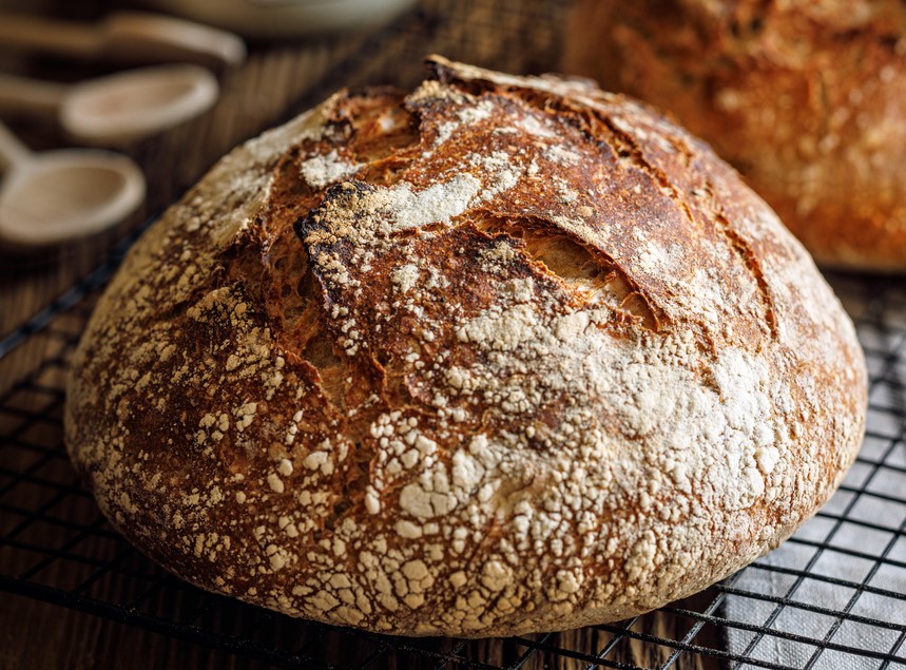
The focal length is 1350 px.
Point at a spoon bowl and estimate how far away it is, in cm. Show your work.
Location: (136, 103)
Endpoints: (60, 120), (216, 84)
Size in pixels = √((216 − 60)² + (120 − 84)²) = 160 px
Real size ≈ 7.1 cm
Depth = focal length × real size / size in pixels = 1350 × 7.1 / 160 = 59.9 cm
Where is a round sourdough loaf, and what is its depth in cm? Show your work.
Location: (464, 367)
Endpoints: (72, 380), (856, 348)
Size in pixels = √((856 − 72)² + (380 − 348)²) = 785 px
Real size ≈ 22.4 cm
Depth = focal length × real size / size in pixels = 1350 × 22.4 / 785 = 38.5 cm
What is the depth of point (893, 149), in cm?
51.4
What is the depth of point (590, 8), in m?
0.56
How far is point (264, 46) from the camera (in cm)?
65.8
